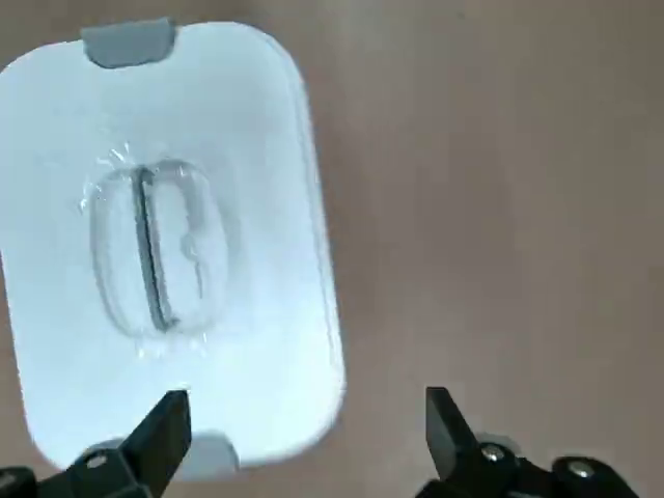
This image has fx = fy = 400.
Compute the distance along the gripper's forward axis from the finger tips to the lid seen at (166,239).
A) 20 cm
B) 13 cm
B

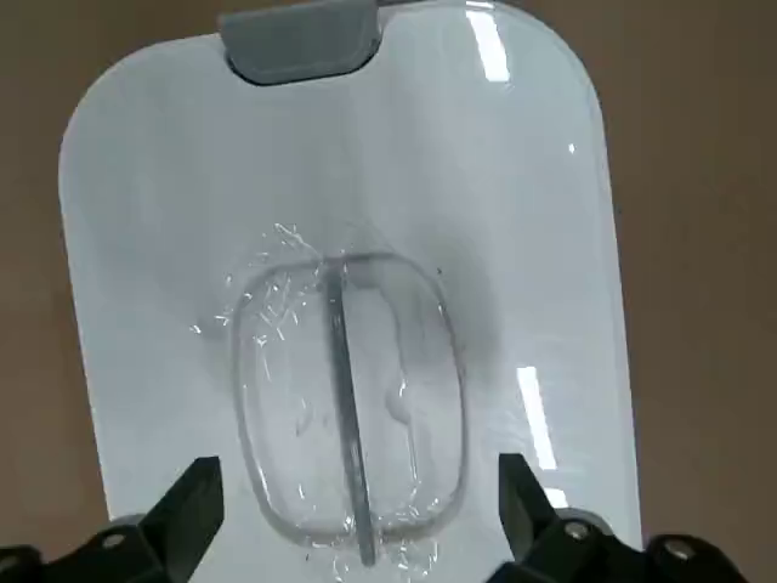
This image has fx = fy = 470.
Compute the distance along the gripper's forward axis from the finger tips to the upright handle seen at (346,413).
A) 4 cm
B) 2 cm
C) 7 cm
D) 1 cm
A

